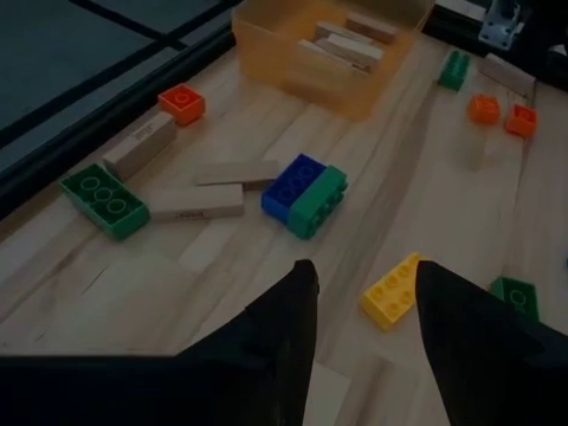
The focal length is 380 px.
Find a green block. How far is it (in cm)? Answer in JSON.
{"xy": [116, 211], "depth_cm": 29.2}
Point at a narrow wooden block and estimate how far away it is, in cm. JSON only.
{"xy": [129, 155], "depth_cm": 32.7}
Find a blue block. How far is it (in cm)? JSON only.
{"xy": [305, 169], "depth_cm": 35.2}
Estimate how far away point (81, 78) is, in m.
1.585
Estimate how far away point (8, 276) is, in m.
0.269
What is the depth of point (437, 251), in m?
0.355
